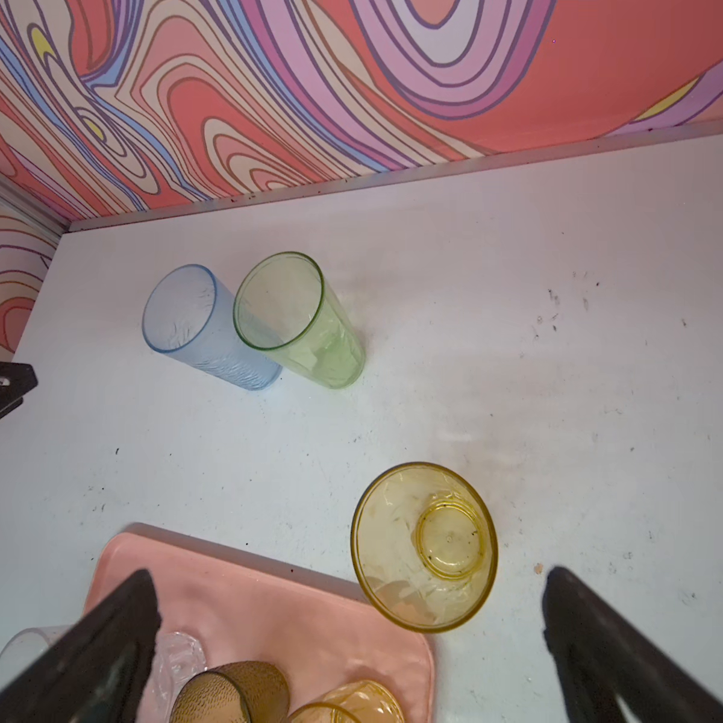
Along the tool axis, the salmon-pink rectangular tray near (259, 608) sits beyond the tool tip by 7.3 inches.
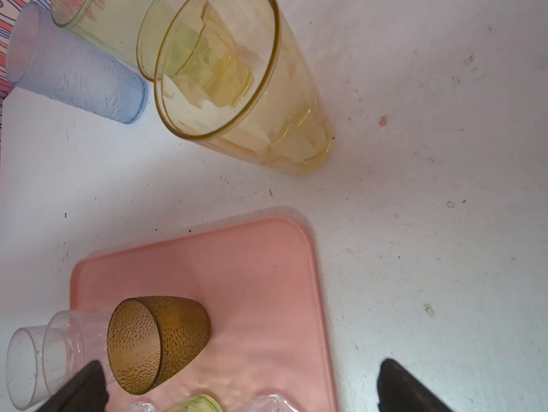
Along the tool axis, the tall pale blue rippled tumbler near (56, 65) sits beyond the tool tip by 10.7 inches.
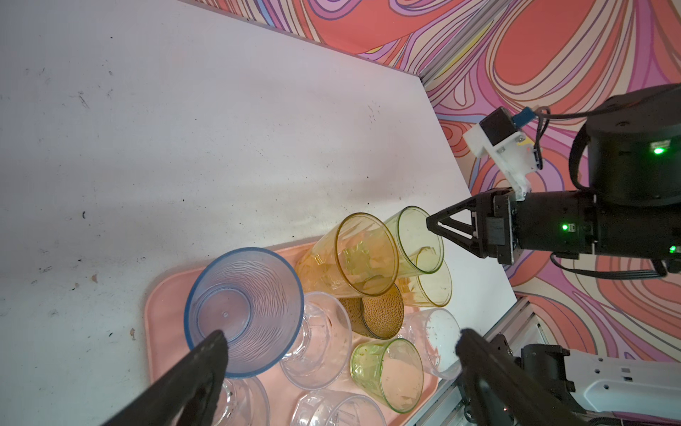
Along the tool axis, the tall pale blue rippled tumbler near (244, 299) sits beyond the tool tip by 6.2 inches.
